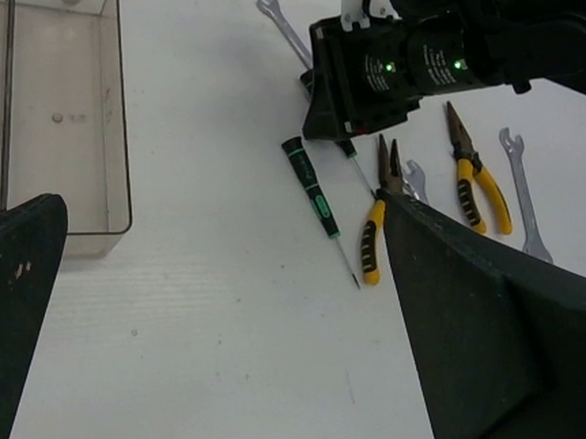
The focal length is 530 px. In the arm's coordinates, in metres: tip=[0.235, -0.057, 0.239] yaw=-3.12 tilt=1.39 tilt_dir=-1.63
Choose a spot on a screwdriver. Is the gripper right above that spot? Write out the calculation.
Screwdriver: at (293, 148)
Where the gripper would land: (78, 332)
Error right in the image ~ 0.168 m
Error up in the image ~ 0.170 m
Image right, in the arm's axes = (cos(yaw), sin(yaw)) = (cos(-3.12), sin(-3.12)) = (-1.000, -0.022)
Image up, in the arm's axes = (-sin(yaw), cos(yaw)) = (0.022, -1.000)
Move = error right * image right + error up * image up = 0.168 * (-1.000, -0.022) + 0.170 * (0.022, -1.000) = (-0.164, -0.174) m
New position = tip + move = (0.235, -0.057) + (-0.164, -0.174) = (0.071, -0.231) m
Distance to move = sqrt((-0.164)**2 + (-0.174)**2) = 0.239 m
Lined up (within 0.02 m)? 0.239 >= 0.02, so no
